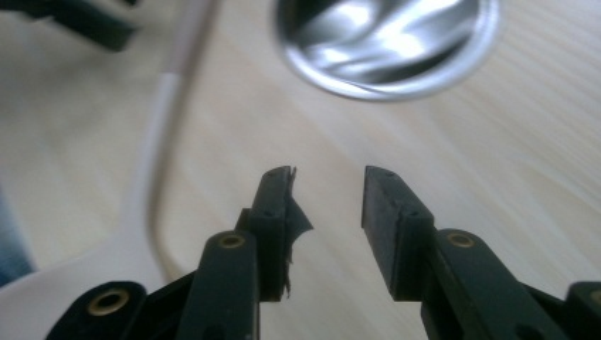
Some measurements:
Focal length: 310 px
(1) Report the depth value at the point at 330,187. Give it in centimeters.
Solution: 17.7 centimetres
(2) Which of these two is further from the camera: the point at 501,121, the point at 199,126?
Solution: the point at 199,126
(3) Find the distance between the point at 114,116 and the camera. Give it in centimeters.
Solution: 21.2 centimetres
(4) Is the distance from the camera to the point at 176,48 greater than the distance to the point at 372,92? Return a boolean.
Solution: true
